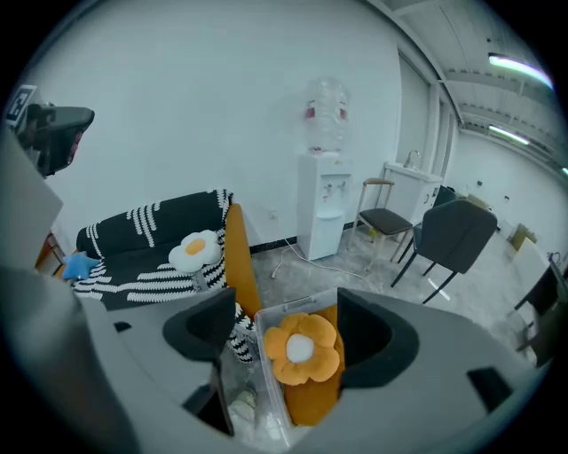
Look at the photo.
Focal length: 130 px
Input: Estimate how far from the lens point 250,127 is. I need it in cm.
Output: 71 cm.
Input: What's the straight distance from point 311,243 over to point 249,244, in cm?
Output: 54 cm.
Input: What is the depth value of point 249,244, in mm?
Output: 1156 mm.
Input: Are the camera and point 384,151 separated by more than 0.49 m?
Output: Yes.
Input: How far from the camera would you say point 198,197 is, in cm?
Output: 77 cm.
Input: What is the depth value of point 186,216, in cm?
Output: 76 cm.
